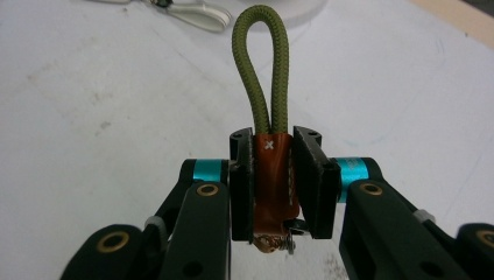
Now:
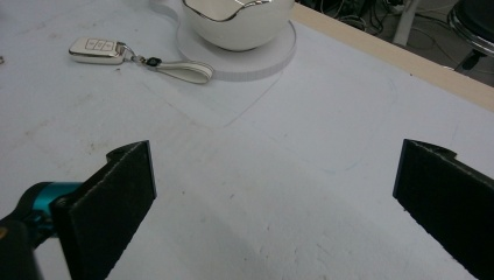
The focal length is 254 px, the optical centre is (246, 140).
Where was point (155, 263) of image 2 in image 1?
hidden
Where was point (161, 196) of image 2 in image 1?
[166, 156]
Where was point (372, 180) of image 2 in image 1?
[398, 157]
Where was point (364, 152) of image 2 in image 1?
[393, 124]
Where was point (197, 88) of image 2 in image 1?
[212, 36]
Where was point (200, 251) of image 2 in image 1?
hidden
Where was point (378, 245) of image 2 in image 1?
hidden
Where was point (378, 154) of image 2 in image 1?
[409, 128]
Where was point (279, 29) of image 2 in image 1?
out of view
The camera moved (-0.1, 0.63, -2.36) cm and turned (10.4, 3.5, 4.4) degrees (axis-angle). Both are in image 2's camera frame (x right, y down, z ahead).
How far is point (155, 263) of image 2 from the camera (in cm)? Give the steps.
In image 1: hidden, so can't triangulate
Estimated depth ≈ 19.8 cm
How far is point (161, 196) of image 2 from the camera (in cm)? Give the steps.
In image 1: (166, 156)
Lens distortion: small
Corrected for the turn = (166, 156) rotated by (-10.4, -3.5, -4.4) degrees = (149, 211)
Disparity in y = 211 - 196 = 15 px
Pixels from centre = 211 - 140 = 71 px
Depth = (focal length × move down - pixels from centre × move ahead) / disparity = (254 × 0.63 - 71 × (-2.36)) / 15 = (160.02 - (-167.56)) / 15 = 327.58 / 15 = 21.8 cm
